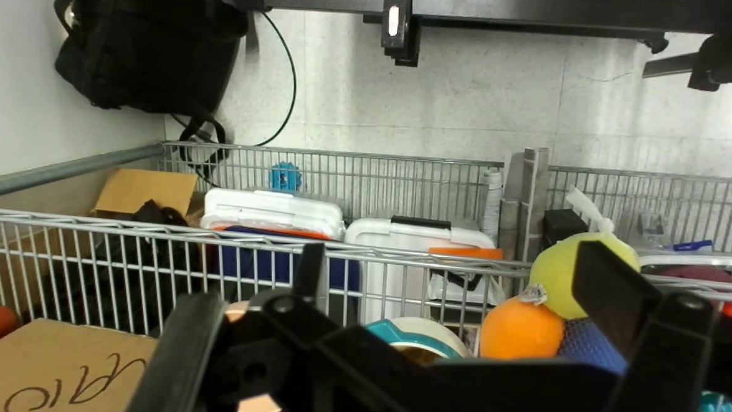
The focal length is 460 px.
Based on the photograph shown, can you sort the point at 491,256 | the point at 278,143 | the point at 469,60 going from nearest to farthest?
1. the point at 491,256
2. the point at 469,60
3. the point at 278,143

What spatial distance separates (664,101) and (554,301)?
0.860 m

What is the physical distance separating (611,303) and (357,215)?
998mm

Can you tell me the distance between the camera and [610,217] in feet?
3.372

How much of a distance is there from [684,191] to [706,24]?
839mm

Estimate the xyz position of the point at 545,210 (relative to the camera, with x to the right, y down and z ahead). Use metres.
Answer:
(0.378, 0.009, 0.960)

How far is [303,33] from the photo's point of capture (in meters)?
1.117

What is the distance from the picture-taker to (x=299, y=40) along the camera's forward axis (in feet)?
3.681

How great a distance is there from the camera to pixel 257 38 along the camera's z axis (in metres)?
1.141

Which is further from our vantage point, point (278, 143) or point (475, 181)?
point (278, 143)

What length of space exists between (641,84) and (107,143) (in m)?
1.177

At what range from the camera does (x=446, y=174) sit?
3.455 ft

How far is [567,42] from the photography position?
1010 millimetres

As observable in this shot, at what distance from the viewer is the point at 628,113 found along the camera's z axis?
1017 millimetres

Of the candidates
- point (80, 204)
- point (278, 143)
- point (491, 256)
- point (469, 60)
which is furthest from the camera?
point (278, 143)

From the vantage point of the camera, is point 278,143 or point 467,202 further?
point 278,143

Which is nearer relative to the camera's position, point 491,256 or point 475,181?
point 491,256

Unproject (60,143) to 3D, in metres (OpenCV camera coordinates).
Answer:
(-0.590, -0.120, 0.890)

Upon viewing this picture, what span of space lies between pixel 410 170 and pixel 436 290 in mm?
351

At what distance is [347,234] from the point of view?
879 mm

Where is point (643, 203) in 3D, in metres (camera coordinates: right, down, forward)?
(0.616, -0.005, 1.007)

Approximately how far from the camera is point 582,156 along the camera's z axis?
1057mm

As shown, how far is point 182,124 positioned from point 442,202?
70.2cm
